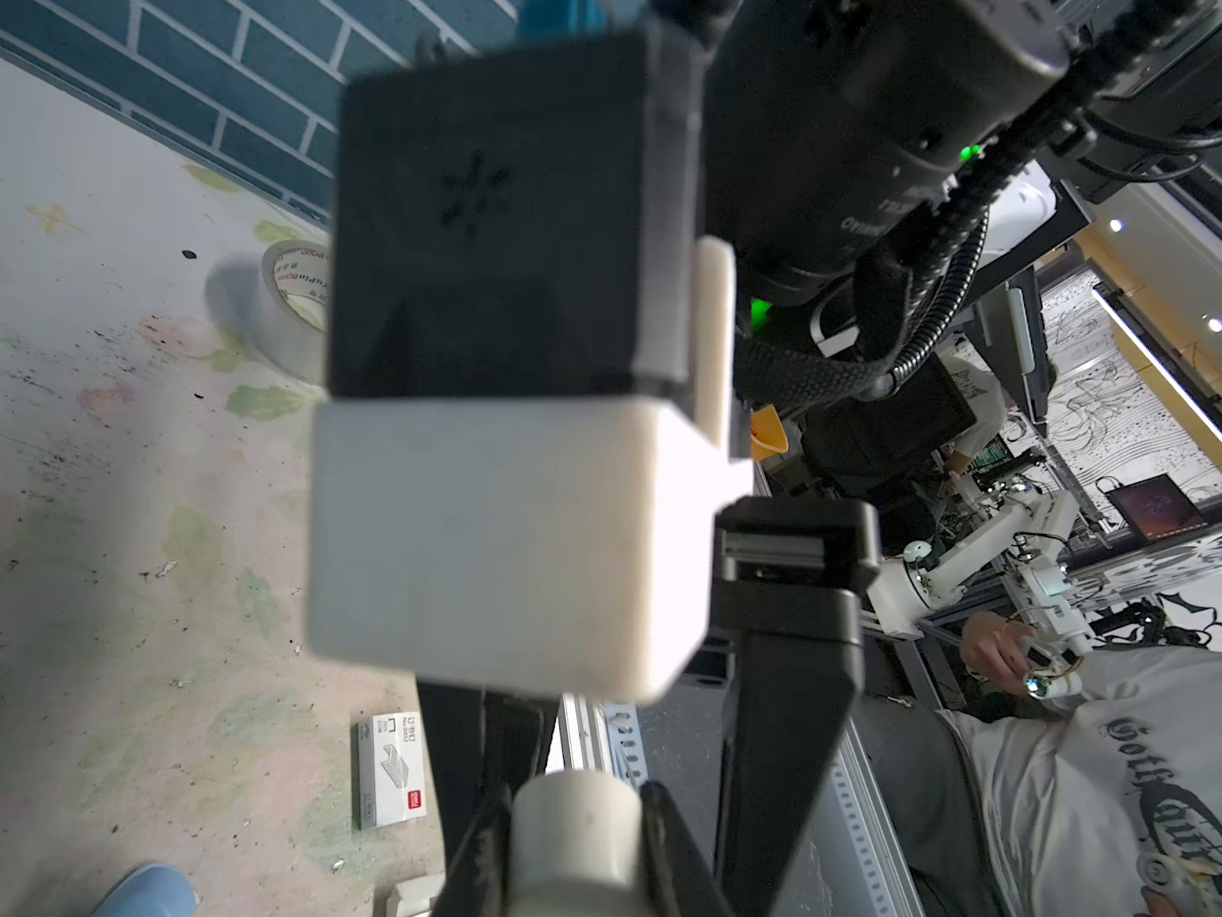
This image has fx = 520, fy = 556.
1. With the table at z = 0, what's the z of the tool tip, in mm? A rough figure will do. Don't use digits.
Two hundred fifty-two millimetres
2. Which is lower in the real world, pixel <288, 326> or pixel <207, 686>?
Pixel <207, 686>
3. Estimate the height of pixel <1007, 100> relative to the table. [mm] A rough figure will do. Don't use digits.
Three hundred fifty-four millimetres
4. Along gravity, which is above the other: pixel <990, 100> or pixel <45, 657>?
Pixel <990, 100>
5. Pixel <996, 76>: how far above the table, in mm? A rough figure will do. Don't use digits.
Three hundred fifty-four millimetres
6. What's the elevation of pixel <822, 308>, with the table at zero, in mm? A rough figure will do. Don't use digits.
Three hundred fifteen millimetres
